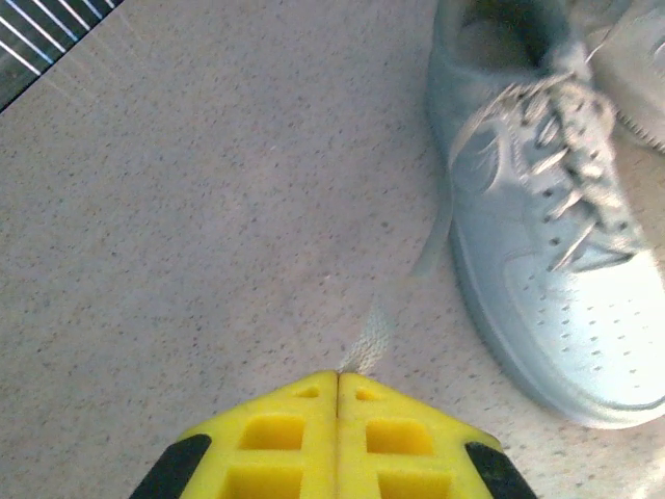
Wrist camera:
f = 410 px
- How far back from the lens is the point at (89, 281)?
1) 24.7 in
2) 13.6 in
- 2
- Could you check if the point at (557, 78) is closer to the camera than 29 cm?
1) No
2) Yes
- 2
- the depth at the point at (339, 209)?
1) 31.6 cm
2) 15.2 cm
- 1
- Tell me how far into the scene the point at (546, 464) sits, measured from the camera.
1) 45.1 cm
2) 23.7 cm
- 2
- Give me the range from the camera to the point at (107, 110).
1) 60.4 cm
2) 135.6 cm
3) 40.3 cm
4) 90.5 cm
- 3
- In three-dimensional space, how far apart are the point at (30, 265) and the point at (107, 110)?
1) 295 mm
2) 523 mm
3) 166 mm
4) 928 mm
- 3
